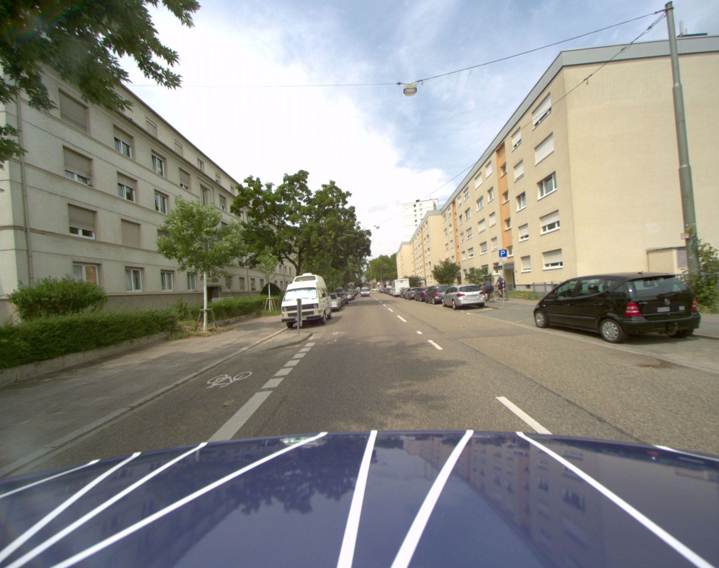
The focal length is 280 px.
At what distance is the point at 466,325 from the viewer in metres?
10.7

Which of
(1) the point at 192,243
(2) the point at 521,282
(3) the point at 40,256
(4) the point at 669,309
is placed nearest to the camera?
(4) the point at 669,309

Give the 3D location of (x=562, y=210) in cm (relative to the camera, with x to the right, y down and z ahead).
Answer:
(1404, -505, 1892)

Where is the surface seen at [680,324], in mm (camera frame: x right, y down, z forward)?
(6543, 824, 5393)

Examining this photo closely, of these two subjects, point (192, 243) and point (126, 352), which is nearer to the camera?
point (126, 352)

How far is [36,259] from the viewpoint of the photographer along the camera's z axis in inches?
550

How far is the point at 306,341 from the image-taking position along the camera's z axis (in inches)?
375

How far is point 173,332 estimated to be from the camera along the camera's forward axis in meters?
12.2

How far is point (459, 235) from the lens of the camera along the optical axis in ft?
145

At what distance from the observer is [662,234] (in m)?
17.2

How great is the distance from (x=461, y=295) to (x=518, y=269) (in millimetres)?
13435

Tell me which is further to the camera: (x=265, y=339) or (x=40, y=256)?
(x=40, y=256)

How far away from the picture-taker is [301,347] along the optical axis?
873 cm

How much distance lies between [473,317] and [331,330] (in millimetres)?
6503

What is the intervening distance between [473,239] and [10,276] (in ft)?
130

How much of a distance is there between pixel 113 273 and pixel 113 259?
0.86 metres

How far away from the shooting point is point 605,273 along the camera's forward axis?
57.5 feet

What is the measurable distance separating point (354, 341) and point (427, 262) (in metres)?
55.7

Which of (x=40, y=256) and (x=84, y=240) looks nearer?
(x=40, y=256)

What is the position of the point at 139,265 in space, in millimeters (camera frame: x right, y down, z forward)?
(-14702, -1193, 19957)

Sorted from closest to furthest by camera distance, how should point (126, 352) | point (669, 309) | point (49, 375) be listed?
point (669, 309) → point (49, 375) → point (126, 352)

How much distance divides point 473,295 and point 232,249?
12.8 meters

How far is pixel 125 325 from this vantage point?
9730 millimetres
